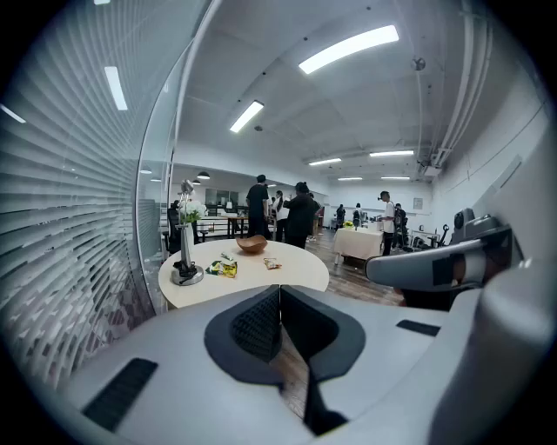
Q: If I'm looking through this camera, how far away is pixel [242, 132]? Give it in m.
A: 3.6 m
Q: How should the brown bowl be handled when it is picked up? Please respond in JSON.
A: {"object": "brown bowl", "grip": "grasp the rim gently but securely", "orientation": "keep upright", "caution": "lift slowly in case there is something inside"}
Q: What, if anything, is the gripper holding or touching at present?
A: The gripper does not appear to be holding any object.
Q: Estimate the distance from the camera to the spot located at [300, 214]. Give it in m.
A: 2.0 m
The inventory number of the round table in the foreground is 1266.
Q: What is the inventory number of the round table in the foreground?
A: The inventory number of the round table is 1266.
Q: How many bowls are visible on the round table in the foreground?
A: One bowl.
